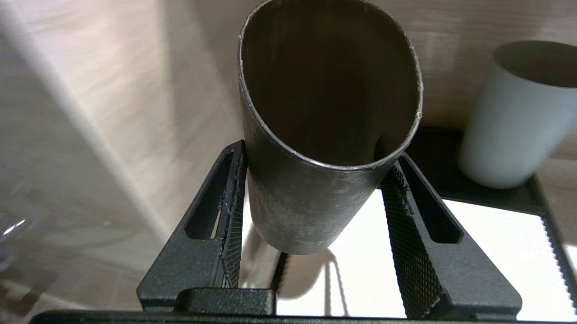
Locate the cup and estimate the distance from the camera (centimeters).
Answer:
(324, 135), 13.1 centimeters

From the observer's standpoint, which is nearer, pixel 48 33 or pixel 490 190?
pixel 48 33

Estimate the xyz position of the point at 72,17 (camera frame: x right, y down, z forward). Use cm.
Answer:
(-7.9, -5.5, 10.7)

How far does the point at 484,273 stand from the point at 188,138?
17.1 centimetres

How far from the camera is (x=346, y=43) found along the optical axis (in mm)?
100

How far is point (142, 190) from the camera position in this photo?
0.16m

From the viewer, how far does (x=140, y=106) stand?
5.74 inches

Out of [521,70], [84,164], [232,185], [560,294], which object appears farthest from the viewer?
[521,70]

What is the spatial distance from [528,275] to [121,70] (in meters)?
0.29

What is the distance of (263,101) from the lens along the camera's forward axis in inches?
4.38

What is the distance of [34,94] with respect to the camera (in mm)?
109

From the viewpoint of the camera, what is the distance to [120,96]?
13.3cm

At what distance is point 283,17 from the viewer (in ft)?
0.30

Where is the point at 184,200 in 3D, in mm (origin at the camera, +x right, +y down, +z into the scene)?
(-69, 23, 196)

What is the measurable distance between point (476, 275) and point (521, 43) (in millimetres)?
253

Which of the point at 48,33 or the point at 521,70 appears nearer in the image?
the point at 48,33

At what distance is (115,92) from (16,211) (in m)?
0.17

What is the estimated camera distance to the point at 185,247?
6.9cm
